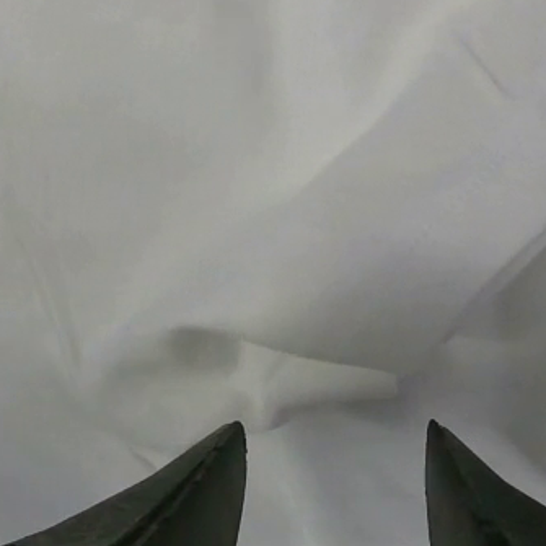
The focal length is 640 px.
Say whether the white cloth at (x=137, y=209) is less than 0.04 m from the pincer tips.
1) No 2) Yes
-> 1) No
